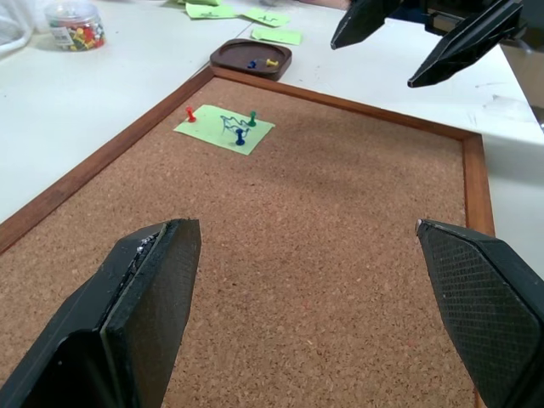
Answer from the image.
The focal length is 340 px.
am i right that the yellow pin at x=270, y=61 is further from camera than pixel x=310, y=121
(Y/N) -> Y
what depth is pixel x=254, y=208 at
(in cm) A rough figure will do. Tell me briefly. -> The camera is 24 centimetres from pixel x=254, y=208.
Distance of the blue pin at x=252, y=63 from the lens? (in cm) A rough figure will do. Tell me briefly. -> That's 40 centimetres.
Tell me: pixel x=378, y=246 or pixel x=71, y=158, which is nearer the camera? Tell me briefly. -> Pixel x=378, y=246.
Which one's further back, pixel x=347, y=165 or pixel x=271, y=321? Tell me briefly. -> Pixel x=347, y=165, by depth.
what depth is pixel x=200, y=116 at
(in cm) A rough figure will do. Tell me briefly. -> Somewhere near 31 centimetres.
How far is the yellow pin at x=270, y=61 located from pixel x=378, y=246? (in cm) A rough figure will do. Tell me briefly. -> Straight line: 29 centimetres.
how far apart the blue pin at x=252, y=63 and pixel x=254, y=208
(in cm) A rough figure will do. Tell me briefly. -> It comes to 24 centimetres.
